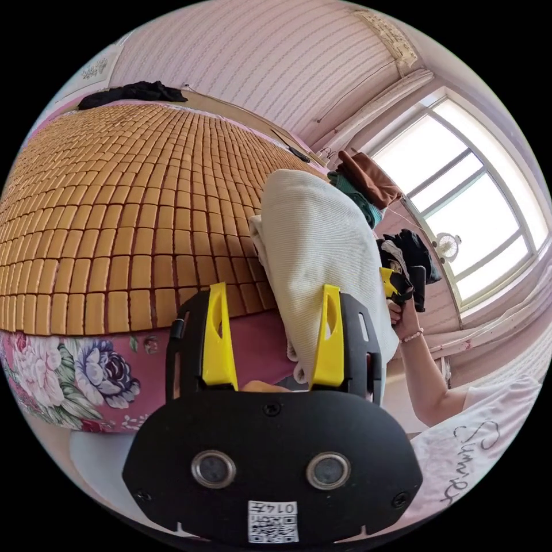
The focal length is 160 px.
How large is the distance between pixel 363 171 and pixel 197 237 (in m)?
0.783

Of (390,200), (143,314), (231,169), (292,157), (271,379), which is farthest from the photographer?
(292,157)

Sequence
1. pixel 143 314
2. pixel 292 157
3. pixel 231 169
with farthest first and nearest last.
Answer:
pixel 292 157, pixel 231 169, pixel 143 314

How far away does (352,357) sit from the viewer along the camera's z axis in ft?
0.224

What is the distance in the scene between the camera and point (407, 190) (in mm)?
1313

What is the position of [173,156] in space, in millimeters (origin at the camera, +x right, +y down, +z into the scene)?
(-233, -280, 249)

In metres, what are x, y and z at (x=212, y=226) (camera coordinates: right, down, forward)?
(-0.103, -0.086, 0.231)

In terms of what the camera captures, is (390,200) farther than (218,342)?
Yes

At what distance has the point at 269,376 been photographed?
0.195 m

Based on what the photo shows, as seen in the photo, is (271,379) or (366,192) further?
(366,192)

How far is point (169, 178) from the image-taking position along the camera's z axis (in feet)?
0.709

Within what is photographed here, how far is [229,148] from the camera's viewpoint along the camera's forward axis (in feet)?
1.332

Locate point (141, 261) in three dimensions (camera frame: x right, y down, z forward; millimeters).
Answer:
(-157, -23, 145)

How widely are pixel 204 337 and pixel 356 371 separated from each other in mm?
75

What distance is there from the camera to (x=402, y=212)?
128.5cm

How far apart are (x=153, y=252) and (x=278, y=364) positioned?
21.8 cm

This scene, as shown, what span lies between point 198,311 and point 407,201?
2103 millimetres

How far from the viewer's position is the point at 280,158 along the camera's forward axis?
63.2 centimetres

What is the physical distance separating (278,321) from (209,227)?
6.96 inches

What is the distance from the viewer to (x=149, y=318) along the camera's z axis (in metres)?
0.129

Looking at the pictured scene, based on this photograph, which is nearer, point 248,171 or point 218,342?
point 218,342

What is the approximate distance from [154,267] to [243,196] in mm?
246

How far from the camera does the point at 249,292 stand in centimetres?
21.9
